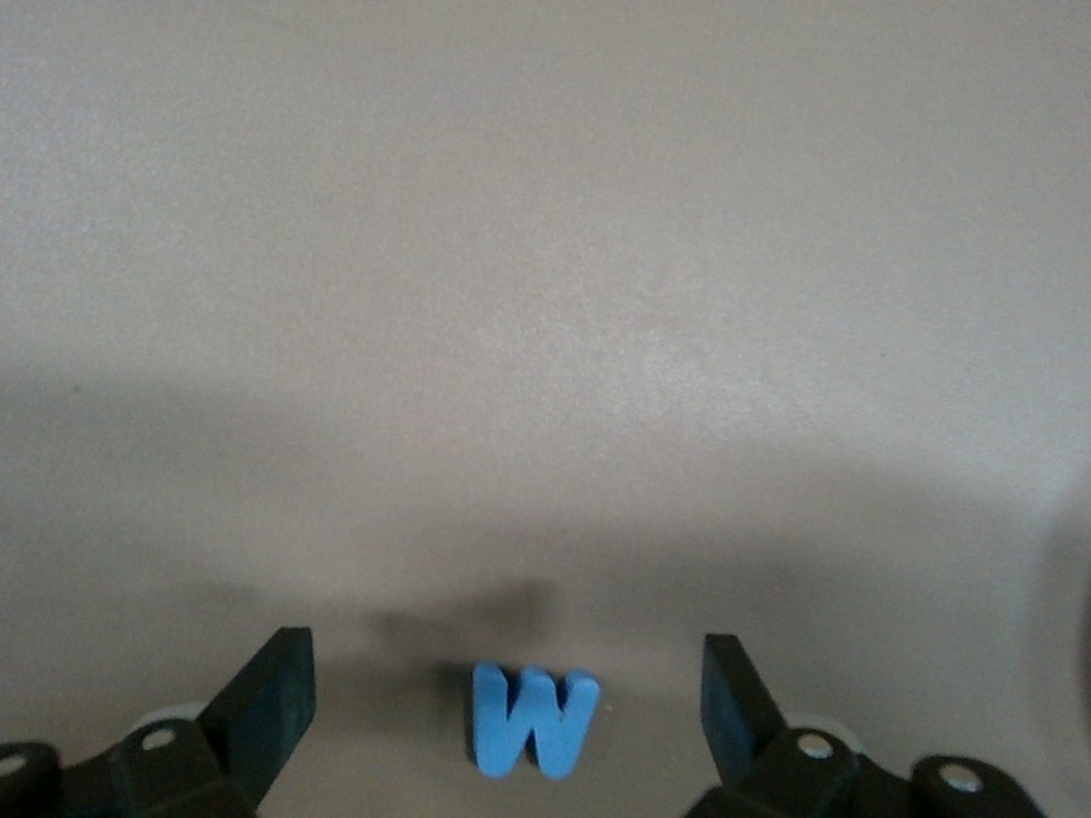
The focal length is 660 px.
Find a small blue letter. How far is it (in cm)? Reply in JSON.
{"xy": [502, 733], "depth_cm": 19.5}
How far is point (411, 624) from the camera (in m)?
0.196
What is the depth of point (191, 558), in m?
0.179
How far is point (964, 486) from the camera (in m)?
0.250
